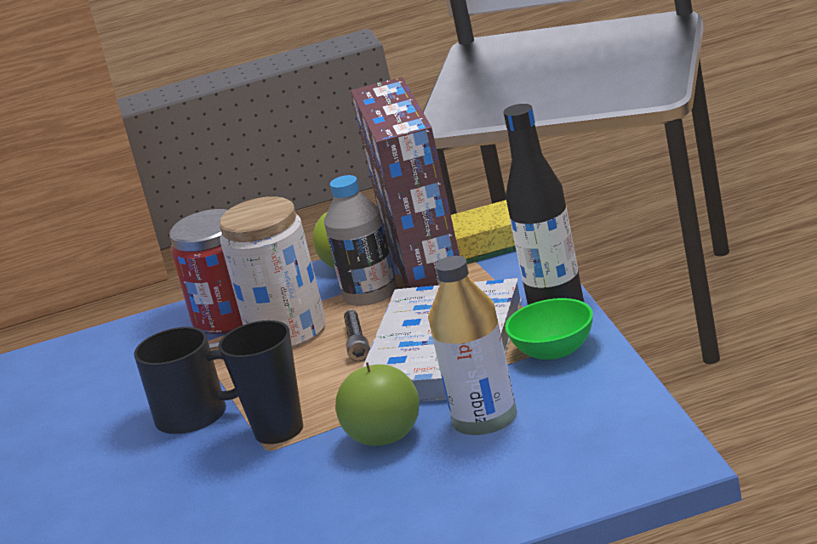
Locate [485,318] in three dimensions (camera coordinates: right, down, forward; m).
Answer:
(0.073, 0.044, 1.944)

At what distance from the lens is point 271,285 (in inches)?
86.30

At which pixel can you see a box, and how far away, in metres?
(406, 179), 2.207 metres

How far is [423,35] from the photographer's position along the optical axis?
5.023m

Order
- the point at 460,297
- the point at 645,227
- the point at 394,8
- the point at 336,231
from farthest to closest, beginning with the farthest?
the point at 394,8 → the point at 645,227 → the point at 336,231 → the point at 460,297

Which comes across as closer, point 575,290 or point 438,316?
point 438,316

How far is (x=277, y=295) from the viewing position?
2198 millimetres

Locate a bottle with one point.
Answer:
(358, 245)

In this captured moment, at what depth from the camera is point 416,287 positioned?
2.245 metres

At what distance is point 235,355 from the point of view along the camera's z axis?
2.005 meters

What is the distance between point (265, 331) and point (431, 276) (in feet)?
0.867

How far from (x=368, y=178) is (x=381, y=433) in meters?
2.288

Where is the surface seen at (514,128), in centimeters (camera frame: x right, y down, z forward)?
(10.8, -14.6, 208.8)

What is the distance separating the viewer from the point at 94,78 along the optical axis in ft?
12.640

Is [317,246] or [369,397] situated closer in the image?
[369,397]

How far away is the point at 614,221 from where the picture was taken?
3.873m

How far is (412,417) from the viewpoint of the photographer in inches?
78.23

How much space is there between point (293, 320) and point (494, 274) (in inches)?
9.43

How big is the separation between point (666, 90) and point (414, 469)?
53.95 inches
